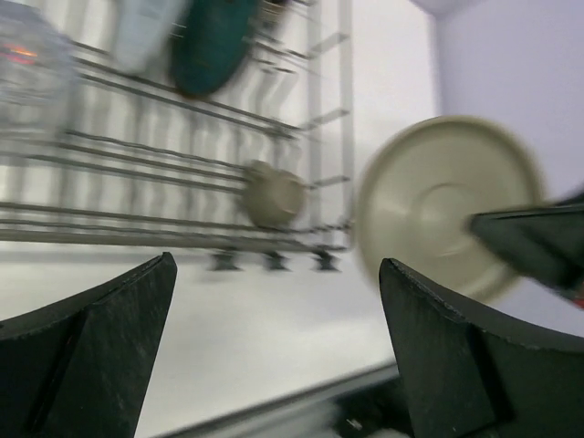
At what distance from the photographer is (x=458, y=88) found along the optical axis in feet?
2.524

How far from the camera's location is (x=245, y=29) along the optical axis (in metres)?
0.309

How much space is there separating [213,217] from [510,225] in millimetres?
285

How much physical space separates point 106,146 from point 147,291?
26.6 centimetres

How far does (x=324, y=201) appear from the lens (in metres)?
0.517

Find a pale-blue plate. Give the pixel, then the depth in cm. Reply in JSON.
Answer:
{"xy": [146, 27], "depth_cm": 30.1}

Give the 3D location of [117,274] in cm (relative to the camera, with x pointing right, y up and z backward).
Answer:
(-16.4, -5.0, -33.6)

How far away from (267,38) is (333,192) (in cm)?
23.1

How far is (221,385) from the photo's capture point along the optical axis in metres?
0.391

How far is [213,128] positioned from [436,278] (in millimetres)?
290

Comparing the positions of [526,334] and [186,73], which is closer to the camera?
[526,334]

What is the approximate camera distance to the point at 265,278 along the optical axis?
44.1 centimetres

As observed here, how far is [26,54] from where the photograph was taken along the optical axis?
0.733 feet

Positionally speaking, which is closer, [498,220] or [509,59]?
[498,220]

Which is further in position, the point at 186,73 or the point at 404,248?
the point at 186,73

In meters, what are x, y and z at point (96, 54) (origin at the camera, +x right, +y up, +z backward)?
(-0.187, 0.160, -0.339)

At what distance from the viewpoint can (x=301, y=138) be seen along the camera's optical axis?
50.0 centimetres

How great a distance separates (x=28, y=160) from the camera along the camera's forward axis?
296 mm
